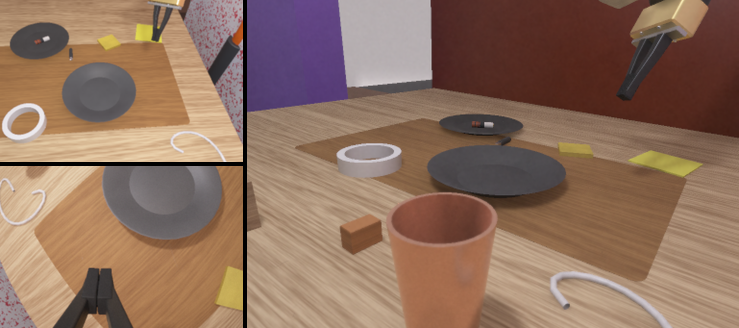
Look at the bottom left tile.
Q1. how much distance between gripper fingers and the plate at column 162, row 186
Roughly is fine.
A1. The distance from the fingertips to the plate at column 162, row 186 is 0.21 metres.

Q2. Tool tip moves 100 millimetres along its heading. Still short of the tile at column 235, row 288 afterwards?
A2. no

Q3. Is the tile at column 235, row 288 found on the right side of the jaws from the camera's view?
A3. yes

